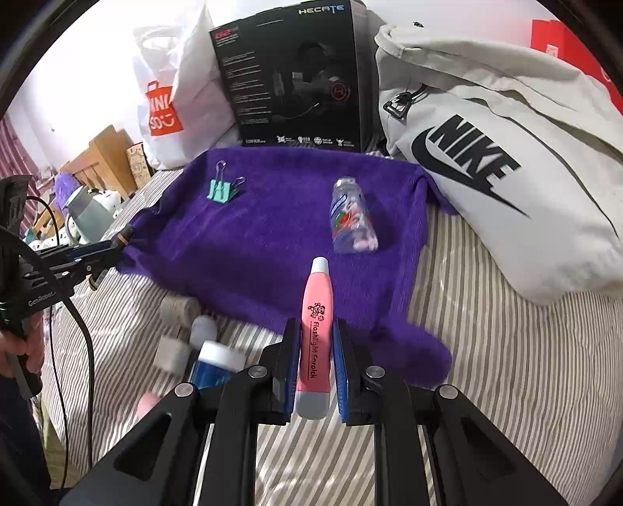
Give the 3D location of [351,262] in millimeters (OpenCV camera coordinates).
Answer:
(31, -2, 213)

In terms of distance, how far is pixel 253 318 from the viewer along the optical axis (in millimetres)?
175

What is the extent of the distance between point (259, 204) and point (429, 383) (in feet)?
0.832

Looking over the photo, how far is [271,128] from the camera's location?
0.330 m

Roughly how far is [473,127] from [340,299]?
19.4 centimetres

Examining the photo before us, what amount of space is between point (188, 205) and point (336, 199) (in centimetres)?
21.8

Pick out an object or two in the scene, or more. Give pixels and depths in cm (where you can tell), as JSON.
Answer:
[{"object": "pink flashlight pen", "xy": [316, 327], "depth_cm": 11.7}, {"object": "mint binder clip", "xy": [222, 191], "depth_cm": 28.3}, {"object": "small clear bottle", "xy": [352, 218]}, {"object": "blue-and-white tube", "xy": [212, 368], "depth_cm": 14.5}]

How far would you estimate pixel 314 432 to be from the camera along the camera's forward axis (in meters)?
0.140

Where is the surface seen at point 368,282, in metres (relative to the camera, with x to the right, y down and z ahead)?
(0.044, 0.015, 0.199)

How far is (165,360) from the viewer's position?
0.519 ft

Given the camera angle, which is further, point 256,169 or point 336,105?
point 256,169

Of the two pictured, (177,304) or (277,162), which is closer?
(177,304)

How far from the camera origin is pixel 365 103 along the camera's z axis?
263 millimetres

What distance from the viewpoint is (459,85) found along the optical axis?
0.525 feet

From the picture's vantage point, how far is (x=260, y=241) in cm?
24.1

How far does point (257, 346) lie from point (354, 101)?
11.84 inches

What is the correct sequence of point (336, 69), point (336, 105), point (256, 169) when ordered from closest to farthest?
point (336, 69), point (336, 105), point (256, 169)

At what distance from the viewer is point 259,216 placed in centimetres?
26.3
